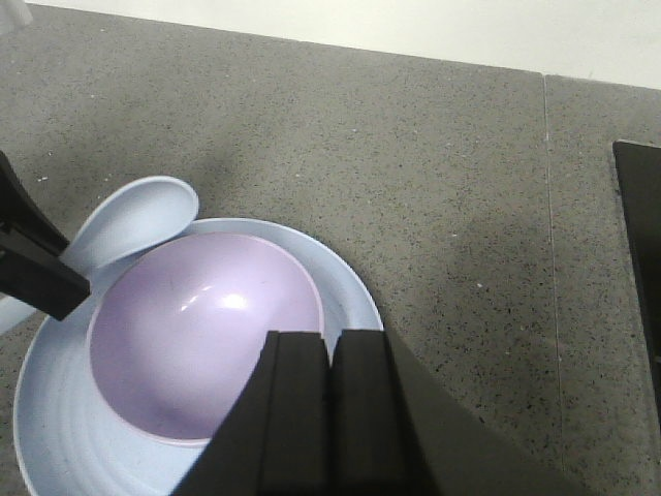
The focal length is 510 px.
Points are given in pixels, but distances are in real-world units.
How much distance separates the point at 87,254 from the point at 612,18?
0.517m

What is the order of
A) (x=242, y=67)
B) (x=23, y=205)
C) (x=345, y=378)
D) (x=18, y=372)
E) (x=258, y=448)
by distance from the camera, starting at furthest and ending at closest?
(x=242, y=67) > (x=18, y=372) > (x=23, y=205) > (x=345, y=378) > (x=258, y=448)

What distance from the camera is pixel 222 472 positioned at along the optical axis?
0.069 meters

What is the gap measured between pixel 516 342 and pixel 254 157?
0.273 metres

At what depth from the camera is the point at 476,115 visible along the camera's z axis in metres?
0.519

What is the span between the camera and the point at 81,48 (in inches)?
23.23

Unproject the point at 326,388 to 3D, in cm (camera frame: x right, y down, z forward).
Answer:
(0.0, 2.8, 9.2)

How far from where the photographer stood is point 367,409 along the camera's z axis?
0.088 metres

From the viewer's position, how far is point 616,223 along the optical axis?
0.430 metres

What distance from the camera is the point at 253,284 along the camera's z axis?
34.7 cm

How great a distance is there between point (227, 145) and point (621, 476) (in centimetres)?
39.5

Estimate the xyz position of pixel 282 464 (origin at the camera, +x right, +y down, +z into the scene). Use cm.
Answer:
(-0.6, 3.2, 7.1)

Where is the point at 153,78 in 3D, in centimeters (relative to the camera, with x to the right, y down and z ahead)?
(-18.8, -16.4, 55.4)

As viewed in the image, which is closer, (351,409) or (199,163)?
(351,409)

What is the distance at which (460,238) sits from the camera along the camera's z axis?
417 mm

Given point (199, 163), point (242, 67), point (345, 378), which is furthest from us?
point (242, 67)

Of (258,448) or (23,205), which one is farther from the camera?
(23,205)

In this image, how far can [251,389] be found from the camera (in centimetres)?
9.0

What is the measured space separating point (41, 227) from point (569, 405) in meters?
0.327

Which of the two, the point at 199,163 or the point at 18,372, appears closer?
the point at 18,372

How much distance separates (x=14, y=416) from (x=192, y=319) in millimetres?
111

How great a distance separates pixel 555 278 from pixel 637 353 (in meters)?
0.073

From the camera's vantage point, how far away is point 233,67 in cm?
56.8
